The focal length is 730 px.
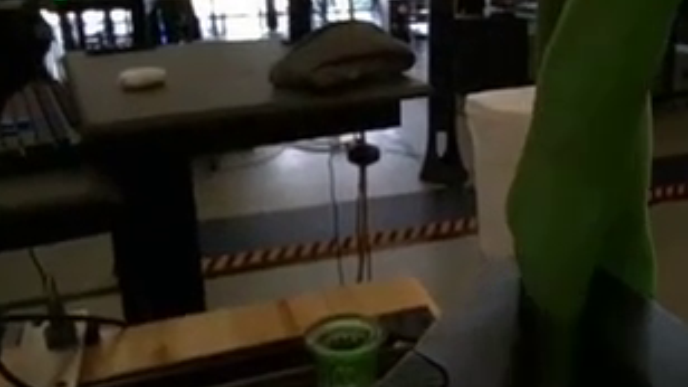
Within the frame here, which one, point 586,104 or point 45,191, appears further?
point 45,191

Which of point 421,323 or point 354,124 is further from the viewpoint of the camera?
point 354,124

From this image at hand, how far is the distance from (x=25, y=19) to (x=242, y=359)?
0.326 metres

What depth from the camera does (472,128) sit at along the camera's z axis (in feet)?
8.215

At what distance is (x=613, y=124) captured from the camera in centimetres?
7.8

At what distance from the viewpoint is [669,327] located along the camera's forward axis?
0.076 meters

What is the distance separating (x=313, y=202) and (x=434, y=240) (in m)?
0.672

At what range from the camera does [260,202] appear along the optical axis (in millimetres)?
3293

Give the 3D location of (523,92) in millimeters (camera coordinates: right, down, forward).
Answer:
(649, -362, 2540)

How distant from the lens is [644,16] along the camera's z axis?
74mm

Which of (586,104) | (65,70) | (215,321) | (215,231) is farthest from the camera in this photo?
(215,231)

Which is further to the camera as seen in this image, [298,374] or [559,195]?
[298,374]

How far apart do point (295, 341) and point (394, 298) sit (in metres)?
0.115

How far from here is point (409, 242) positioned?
2789mm

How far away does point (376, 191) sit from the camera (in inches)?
131.05

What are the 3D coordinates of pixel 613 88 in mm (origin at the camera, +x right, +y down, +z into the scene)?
(30, -12, 77)

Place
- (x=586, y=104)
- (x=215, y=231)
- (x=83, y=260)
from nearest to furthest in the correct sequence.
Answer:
1. (x=586, y=104)
2. (x=83, y=260)
3. (x=215, y=231)

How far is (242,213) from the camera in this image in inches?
124.61

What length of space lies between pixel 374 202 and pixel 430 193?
258 mm

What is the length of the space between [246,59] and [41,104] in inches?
12.08

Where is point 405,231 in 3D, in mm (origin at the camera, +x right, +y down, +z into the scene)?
(252, 149, 2881)

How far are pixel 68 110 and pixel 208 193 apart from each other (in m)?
2.346

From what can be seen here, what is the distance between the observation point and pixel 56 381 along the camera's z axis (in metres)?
0.631
